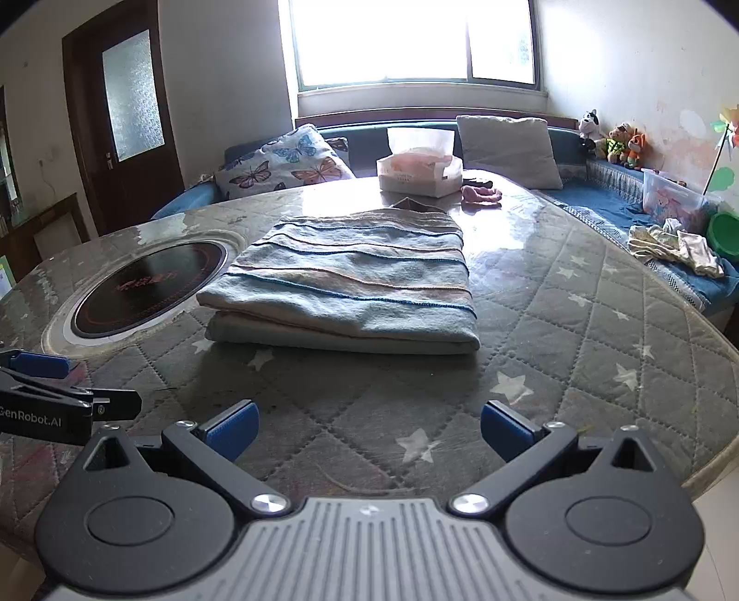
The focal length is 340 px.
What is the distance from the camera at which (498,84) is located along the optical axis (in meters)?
2.217

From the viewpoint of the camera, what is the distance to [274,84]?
162.1cm

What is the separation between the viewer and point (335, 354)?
22.9cm

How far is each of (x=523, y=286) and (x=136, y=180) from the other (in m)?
2.683

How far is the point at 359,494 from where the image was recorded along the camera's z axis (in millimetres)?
146

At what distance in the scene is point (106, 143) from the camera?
1766mm

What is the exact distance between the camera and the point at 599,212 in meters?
1.315

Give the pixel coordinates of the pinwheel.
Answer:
(727, 131)

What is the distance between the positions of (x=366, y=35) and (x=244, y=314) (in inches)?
111.11

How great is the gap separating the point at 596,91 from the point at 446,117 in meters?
1.146

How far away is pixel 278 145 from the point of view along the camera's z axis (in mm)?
1566

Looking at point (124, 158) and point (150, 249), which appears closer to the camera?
point (150, 249)

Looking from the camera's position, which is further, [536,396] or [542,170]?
[542,170]

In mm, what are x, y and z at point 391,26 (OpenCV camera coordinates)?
(176, -2309, 1940)

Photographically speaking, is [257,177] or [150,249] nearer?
[150,249]

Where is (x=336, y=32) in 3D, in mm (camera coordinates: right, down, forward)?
(-251, -2232, 1941)

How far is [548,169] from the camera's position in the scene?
1.689 m

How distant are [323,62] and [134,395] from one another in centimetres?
282.2
